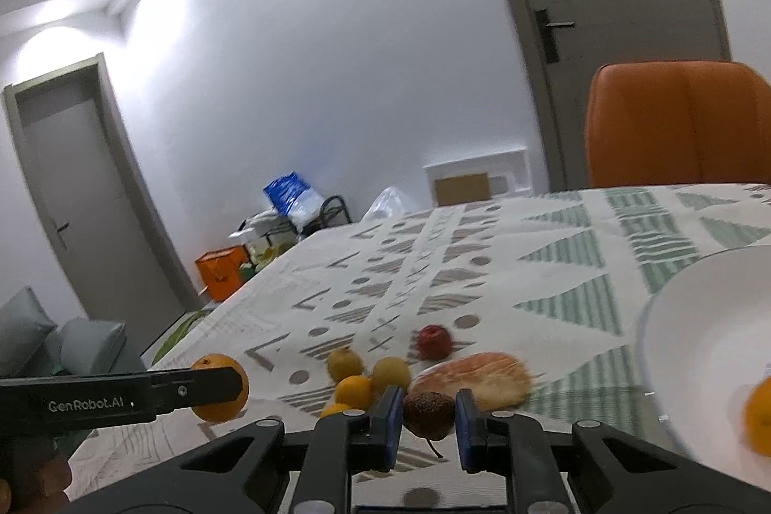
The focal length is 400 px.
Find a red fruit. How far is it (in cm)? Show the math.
Location: (434, 339)
Edge pixels: (416, 342), (451, 342)
Span in the image = 451 - 416 = 35 px
Physical span ≈ 2.4 cm
Depth = focal length × physical span / span in the image = 400 × 2.4 / 35 = 27.4 cm
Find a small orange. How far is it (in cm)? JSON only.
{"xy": [354, 390], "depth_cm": 23.5}
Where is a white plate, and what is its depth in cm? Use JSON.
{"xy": [724, 320], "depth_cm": 19.4}
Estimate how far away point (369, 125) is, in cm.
170.4
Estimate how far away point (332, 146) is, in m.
1.82
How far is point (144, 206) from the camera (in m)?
2.12
